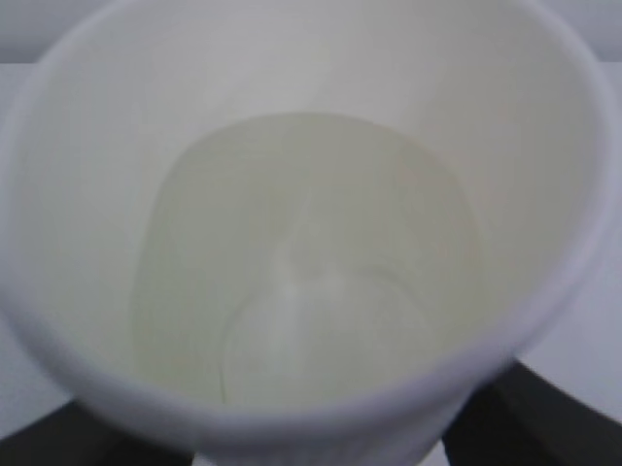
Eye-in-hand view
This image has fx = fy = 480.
From this vantage point, how far off is the point at <612, 271> (metres)?

0.220

Depth to the point at <9, 82>, please. Answer in metres.

0.298

Tell me the distance from the viewpoint to the point at <620, 316>. Answer in metres.

0.203

Could you work out the distance between the point at <9, 82> and the point at <583, 335> (metres)?

0.341

From the camera, how far is the point at <13, 396> (metres)?

0.166

the point at <585, 295> vs the point at <32, 20>, which is further away

point at <32, 20>

